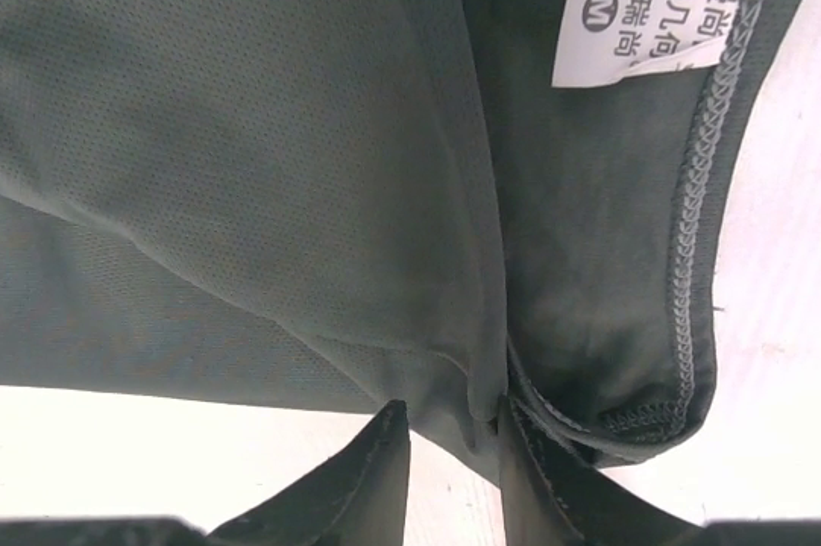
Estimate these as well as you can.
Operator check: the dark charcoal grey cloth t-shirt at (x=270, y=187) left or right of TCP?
Left for the dark charcoal grey cloth t-shirt.

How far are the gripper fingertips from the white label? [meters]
It measures 0.09 m.

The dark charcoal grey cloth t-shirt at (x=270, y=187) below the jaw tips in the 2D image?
No.

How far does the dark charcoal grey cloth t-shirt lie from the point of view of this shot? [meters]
About 0.12 m from the camera.

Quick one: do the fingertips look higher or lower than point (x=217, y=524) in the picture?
In the picture, the fingertips appear higher than point (x=217, y=524).

